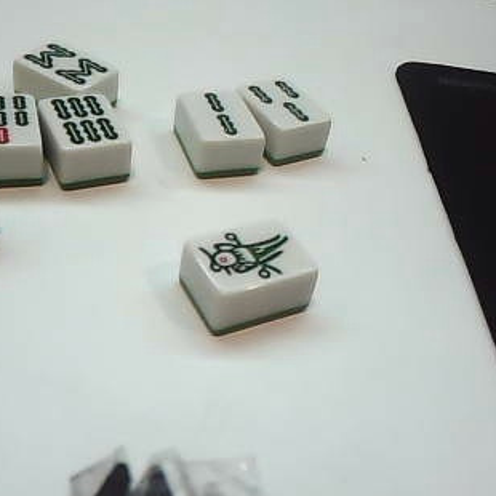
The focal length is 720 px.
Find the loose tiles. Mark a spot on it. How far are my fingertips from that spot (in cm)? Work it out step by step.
Where the fingertips would meet: pixel (136, 494), depth ≈ 9.5 cm
Loose tiles: pixel (245, 274), depth ≈ 26.6 cm
Forward = object depth − fingertip depth = 26.6 − 9.5 = 17.1 cm
Right of the fingertips ≈ 2.3 cm
Down from the fingertips ≈ -1.2 cm
Distance = √(forward² + right² + down²) = √(17.1² + 2.3² + (-1.2)²) = 17.3 cm
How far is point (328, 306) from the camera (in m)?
0.290
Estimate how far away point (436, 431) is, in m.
0.249
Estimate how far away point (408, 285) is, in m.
0.306
